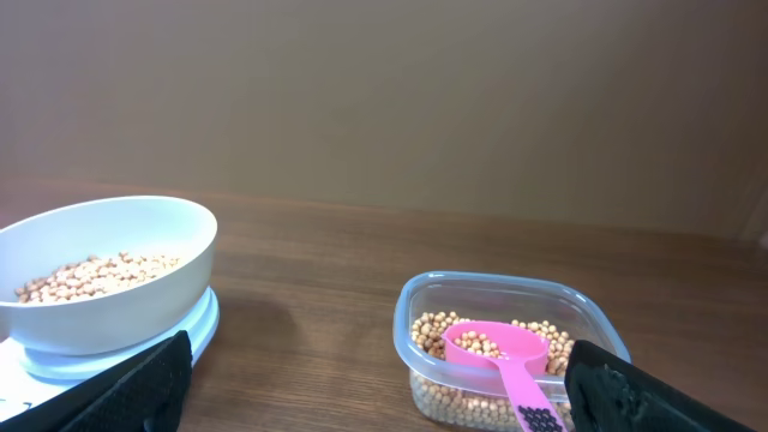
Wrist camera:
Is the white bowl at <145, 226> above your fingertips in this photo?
Yes.
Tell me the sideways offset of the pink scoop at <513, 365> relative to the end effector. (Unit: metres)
It's 0.083m to the right.
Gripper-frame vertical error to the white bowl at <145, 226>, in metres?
The gripper should go 0.094m down.
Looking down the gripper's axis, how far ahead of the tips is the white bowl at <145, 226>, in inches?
The white bowl at <145, 226>: 10.4in.
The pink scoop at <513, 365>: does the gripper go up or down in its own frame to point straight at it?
Shift down.
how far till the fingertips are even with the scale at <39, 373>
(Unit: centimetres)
12.6cm more.
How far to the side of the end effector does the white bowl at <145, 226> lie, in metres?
0.230m to the left, more or less.
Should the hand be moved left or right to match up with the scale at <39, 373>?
Easy: left.
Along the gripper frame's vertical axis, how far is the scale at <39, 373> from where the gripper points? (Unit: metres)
It's 0.142m down.
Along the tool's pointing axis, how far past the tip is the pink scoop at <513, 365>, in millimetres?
I'd say 111mm.
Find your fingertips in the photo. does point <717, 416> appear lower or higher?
Point <717, 416> is lower in the photo.
